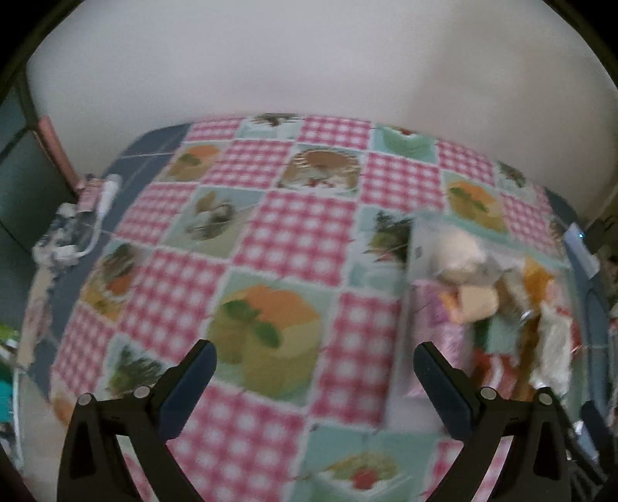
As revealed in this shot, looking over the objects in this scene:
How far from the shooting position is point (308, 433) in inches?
6.68

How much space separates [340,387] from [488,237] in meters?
0.253

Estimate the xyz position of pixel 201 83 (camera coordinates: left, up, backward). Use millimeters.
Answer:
(267, 452, -392)

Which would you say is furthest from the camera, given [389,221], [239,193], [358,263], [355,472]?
[239,193]

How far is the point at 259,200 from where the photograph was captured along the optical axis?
0.306m

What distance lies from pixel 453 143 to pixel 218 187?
0.431 meters

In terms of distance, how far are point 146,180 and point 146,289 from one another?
0.866 feet

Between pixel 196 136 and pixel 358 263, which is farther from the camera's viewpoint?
pixel 196 136

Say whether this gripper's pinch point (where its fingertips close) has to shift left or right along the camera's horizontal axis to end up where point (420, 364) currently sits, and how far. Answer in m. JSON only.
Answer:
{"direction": "right", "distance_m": 0.049}

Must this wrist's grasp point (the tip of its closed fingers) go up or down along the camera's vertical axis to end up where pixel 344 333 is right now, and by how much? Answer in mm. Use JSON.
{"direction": "down", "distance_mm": 23}

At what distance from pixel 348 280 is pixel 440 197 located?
0.657 feet

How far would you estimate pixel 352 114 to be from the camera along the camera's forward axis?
0.401m

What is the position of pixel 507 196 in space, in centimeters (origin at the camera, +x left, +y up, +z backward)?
(-35.0, 13.5, -30.5)

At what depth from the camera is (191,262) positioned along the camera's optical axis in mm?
260

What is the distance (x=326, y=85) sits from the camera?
363 millimetres

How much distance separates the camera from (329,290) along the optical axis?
0.238 metres

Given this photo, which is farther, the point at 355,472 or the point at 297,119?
the point at 297,119

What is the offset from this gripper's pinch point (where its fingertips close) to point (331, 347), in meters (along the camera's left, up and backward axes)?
(-0.017, -0.034, -0.078)

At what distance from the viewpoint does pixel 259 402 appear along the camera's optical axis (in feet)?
0.605

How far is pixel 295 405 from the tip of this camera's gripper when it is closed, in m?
0.098

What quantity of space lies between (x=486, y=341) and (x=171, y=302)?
33.1cm

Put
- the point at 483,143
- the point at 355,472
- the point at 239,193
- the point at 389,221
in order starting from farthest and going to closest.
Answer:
the point at 483,143 → the point at 239,193 → the point at 389,221 → the point at 355,472

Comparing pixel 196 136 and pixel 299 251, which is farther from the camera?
pixel 196 136

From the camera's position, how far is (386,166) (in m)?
0.332

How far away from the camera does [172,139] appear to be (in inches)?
17.49

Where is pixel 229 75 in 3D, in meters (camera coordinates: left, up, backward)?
(0.186, 0.437, -0.370)

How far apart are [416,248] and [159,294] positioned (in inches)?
11.48
